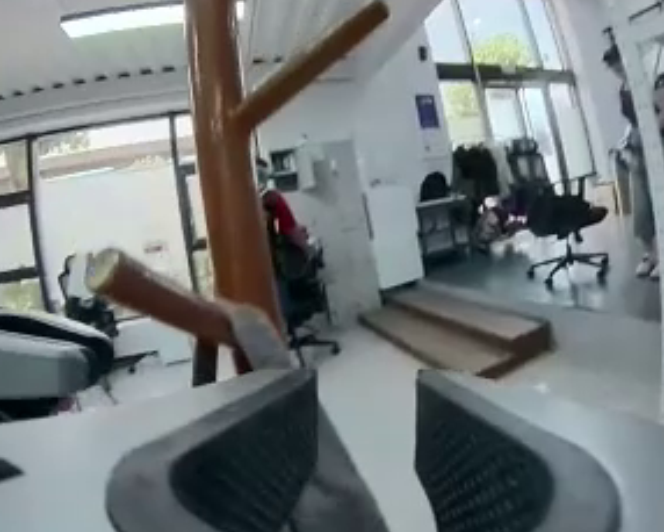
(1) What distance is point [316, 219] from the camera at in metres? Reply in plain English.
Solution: I'd estimate 3.29 m.
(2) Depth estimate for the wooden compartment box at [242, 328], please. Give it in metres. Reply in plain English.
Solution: I don't see a wooden compartment box.
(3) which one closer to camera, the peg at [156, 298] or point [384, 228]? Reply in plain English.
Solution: Looks like the peg at [156, 298].
